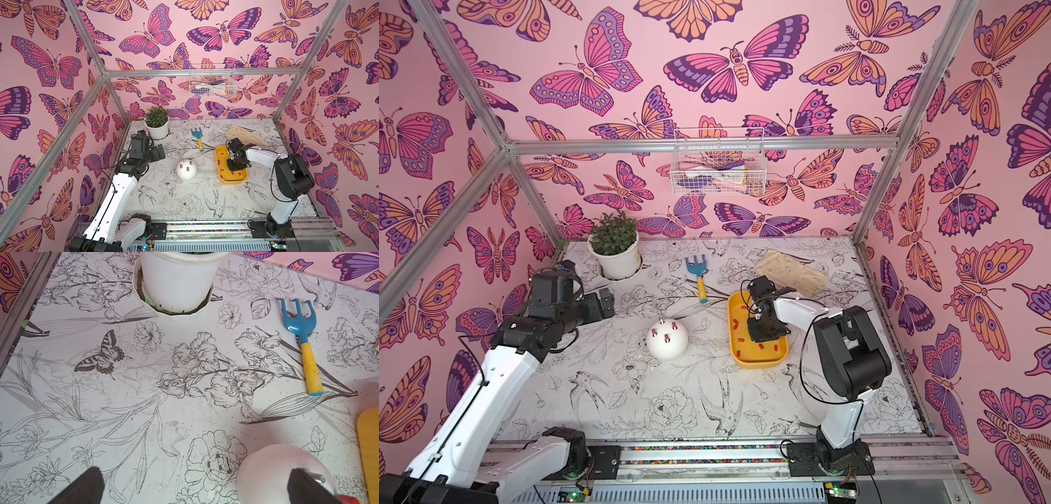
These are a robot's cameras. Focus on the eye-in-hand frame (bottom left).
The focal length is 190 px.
Operator: What is the depth gap between the gripper fingertips and the white dome near column 266, row 475, along the approach direction only? Round it.
Robot: 9 cm ahead.
Operator: Tell me the sideways offset of the white dome near column 266, row 475 relative to the end effector. Round it.
Robot: Approximately 8 cm to the right.
